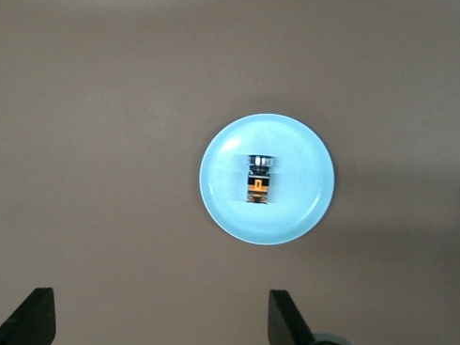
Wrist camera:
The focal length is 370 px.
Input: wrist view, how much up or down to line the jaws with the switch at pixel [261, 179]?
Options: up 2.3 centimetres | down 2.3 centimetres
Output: up 2.3 centimetres
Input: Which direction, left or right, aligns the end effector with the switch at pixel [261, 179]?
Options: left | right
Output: right
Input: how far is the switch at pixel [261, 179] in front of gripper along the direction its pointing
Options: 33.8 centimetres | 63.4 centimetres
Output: 33.8 centimetres
